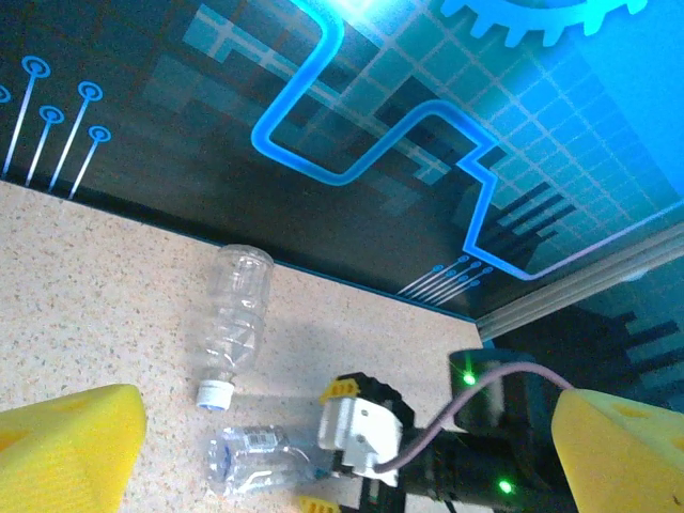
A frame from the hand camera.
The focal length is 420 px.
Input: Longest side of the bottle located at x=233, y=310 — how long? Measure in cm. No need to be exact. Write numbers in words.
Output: sixteen centimetres
